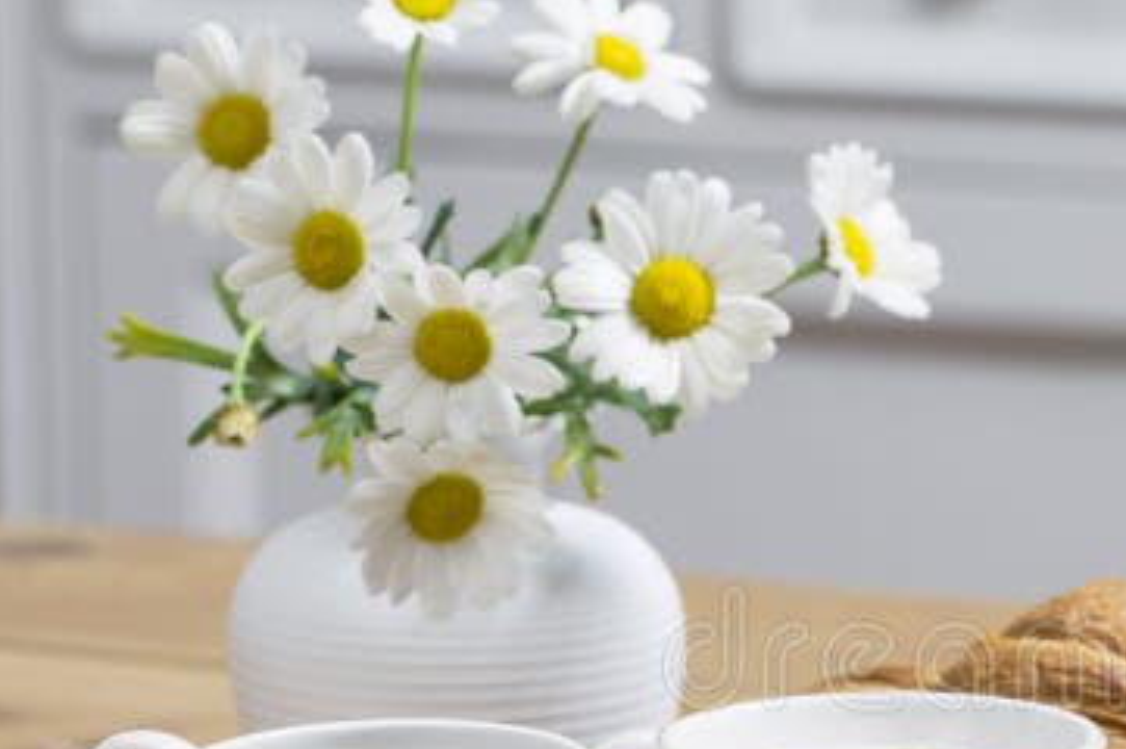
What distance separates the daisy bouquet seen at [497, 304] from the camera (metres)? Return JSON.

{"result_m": 0.990}

